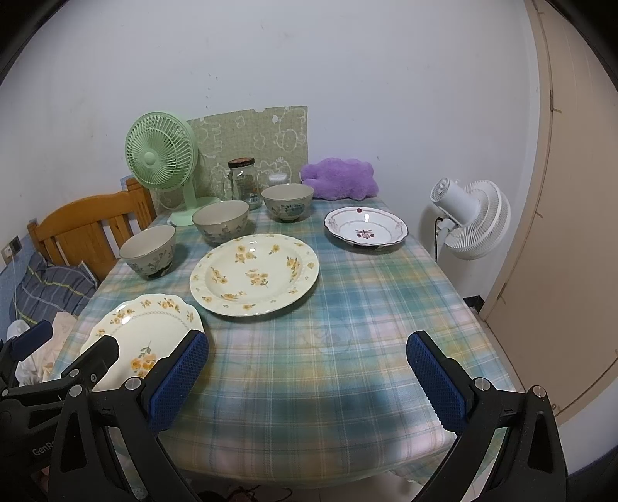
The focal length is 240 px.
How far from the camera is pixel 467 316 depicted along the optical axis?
299 millimetres

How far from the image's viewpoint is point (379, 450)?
16.9 centimetres

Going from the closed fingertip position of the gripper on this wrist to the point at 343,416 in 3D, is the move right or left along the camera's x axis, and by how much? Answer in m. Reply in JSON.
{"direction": "right", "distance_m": 0.037}

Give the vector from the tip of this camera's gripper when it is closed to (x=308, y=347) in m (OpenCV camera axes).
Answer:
(0.001, 0.066, 0.152)

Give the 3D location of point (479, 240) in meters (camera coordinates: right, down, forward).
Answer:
(0.501, -0.069, 0.559)

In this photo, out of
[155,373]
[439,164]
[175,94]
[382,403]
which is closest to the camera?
[155,373]

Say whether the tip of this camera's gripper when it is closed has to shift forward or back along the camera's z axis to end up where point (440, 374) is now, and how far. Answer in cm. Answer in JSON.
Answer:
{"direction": "back", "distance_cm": 5.6}

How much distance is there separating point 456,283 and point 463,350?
1006 millimetres

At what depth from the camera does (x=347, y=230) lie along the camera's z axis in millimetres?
507

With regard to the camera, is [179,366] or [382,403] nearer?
[179,366]

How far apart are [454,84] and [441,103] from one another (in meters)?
0.106

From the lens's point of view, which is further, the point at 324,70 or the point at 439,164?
the point at 439,164

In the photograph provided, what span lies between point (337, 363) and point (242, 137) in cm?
65.7

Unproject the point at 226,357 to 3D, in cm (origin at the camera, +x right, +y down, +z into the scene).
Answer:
(-9.9, 11.5, 26.8)

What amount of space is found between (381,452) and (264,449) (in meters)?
0.112

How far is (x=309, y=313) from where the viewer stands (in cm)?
32.6

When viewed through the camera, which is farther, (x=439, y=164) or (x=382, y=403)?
(x=439, y=164)

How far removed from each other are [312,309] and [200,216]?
0.324 metres

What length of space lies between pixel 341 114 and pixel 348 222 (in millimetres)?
362

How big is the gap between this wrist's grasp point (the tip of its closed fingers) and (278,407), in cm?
14.7

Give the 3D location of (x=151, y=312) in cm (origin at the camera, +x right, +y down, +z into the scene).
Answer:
(-23.6, 7.3, 30.2)

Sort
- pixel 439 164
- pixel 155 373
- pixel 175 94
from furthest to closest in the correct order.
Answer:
1. pixel 439 164
2. pixel 175 94
3. pixel 155 373

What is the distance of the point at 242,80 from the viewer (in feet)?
1.694

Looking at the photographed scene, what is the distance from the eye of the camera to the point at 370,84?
54.7 centimetres

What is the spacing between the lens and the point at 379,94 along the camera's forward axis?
0.565 metres

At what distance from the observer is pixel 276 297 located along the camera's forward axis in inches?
12.11

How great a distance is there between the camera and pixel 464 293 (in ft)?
3.717
